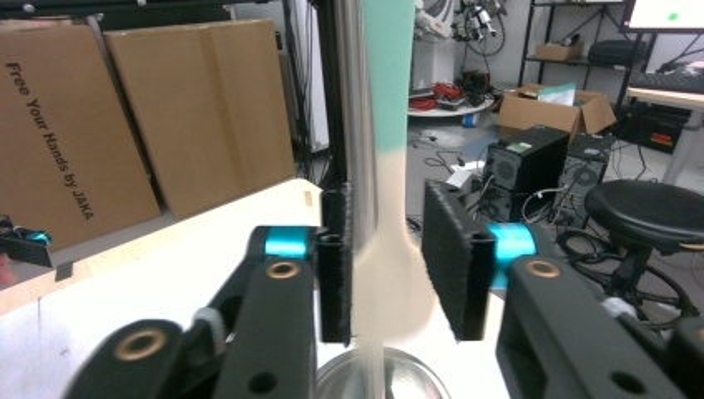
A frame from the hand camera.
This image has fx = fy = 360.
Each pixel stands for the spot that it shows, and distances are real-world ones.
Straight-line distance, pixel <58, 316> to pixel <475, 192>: 5.7 feet.
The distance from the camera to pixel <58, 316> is 1.5 feet.
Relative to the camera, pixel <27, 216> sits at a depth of 5.1 feet.
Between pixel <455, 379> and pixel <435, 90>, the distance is 9.4 feet.
